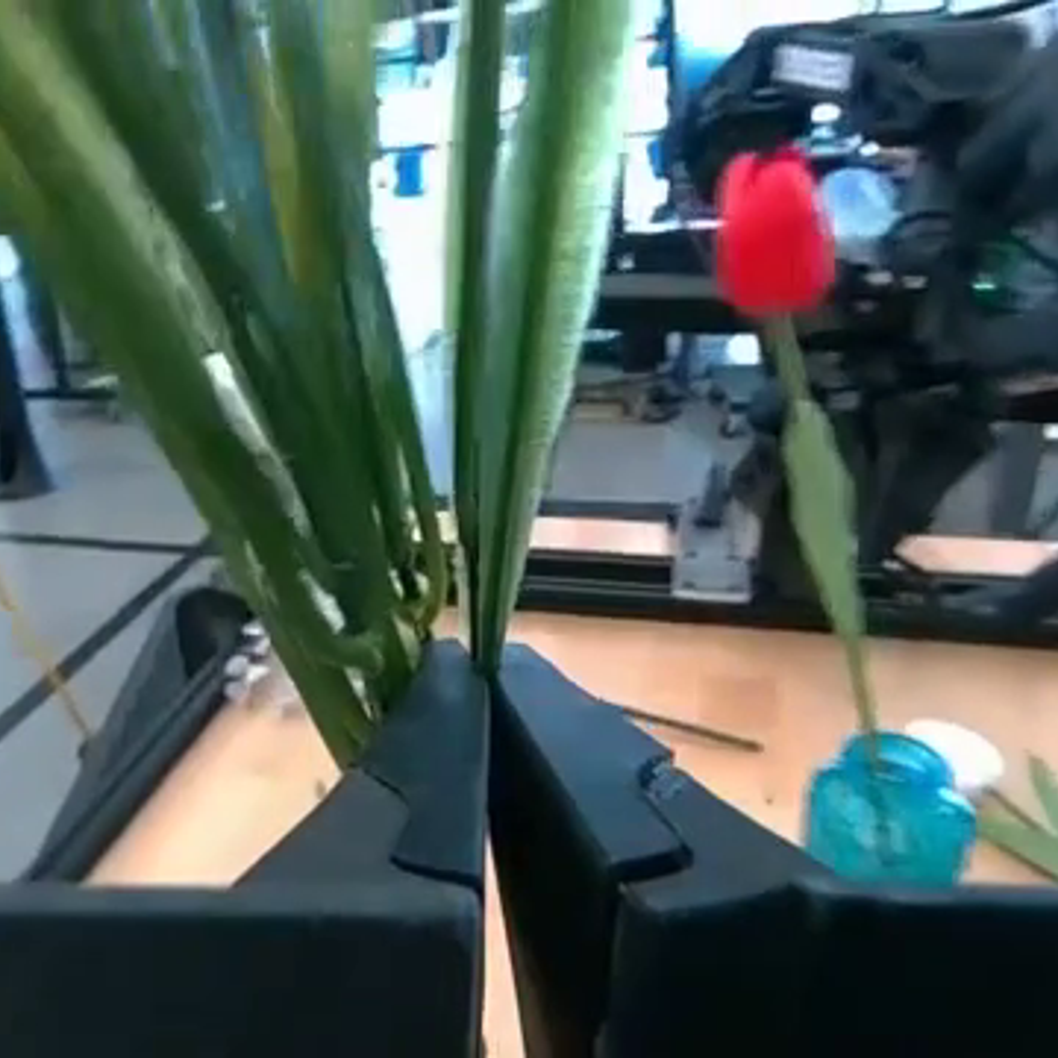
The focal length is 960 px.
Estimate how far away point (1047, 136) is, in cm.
38.0
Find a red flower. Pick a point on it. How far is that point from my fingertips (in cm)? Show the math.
Where the fingertips would meet: pixel (484, 704), depth ≈ 11.0 cm
Red flower: pixel (777, 236), depth ≈ 27.6 cm
Forward = object depth − fingertip depth = 27.6 − 11.0 = 16.6 cm
Right of the fingertips ≈ 10.1 cm
Down from the fingertips ≈ -10.7 cm
Distance = √(forward² + right² + down²) = √(16.6² + 10.1² + (-10.7)²) = 22.2 cm
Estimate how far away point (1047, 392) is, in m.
0.412
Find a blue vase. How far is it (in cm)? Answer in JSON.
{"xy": [912, 850], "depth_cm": 32.7}
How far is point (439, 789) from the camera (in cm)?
7.1
